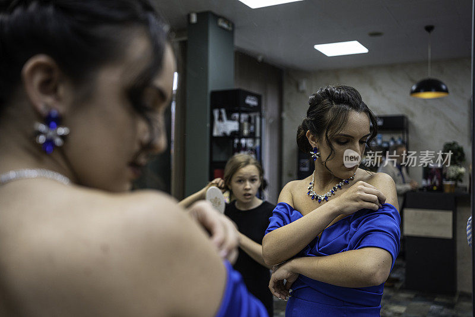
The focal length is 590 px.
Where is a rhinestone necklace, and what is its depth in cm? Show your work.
Position in the image: (328, 193)
Endpoints: (307, 194), (354, 178)
Size in the image = √((354 - 307)² + (194 - 178)²) = 50 px
Physical size ≈ 15.0 cm
Distance = focal length × physical size / size in the image = 590 × 15.0 / 50 = 177.0 cm
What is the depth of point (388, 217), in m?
1.663
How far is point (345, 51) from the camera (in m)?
2.039
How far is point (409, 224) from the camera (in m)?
2.270
